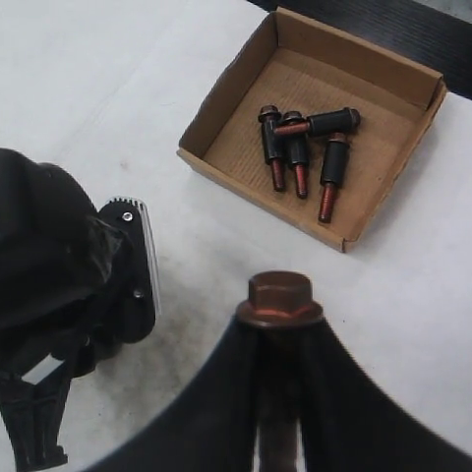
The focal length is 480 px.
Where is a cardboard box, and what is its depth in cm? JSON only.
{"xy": [397, 84], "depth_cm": 40.3}
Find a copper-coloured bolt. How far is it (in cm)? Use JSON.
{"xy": [278, 300], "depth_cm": 10.7}
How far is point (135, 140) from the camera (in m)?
0.432
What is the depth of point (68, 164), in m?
0.431
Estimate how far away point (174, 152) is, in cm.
42.4
